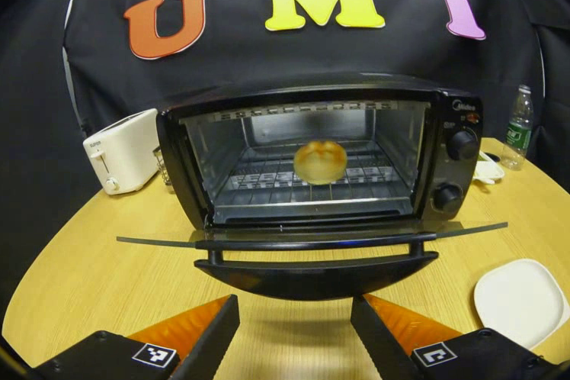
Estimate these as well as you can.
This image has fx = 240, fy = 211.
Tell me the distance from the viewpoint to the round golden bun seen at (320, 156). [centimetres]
28.2 cm.

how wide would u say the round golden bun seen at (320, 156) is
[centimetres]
6.4 cm.

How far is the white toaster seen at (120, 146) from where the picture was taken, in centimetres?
36.2 cm.

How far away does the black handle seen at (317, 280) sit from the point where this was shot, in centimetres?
11.1 cm.

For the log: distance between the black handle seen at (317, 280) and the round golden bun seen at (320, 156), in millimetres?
197 mm.

